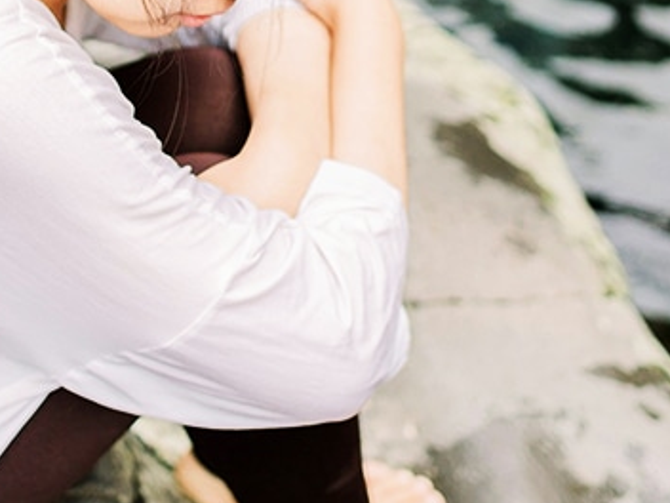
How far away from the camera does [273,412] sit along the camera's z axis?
5.43ft

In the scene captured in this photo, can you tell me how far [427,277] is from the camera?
105 inches

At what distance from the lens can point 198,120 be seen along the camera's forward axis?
1.90 metres

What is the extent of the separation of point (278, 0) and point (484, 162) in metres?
0.98

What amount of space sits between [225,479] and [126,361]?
43 cm

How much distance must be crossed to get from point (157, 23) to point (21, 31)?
0.87ft

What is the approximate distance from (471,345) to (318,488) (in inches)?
27.6

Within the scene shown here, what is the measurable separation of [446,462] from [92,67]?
116cm

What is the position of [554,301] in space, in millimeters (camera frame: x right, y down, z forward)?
(339, 77, 2664)

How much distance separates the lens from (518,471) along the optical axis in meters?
2.42

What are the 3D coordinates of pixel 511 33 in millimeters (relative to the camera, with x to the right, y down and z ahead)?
(415, -522, 3999)

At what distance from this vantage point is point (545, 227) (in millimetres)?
2783

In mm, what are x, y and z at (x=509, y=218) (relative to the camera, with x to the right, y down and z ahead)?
(282, -57, 2782)

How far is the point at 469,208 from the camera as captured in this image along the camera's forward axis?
2780mm

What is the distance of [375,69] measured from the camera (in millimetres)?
1920

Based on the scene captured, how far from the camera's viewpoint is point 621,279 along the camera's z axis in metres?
2.81

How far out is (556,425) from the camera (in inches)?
97.5
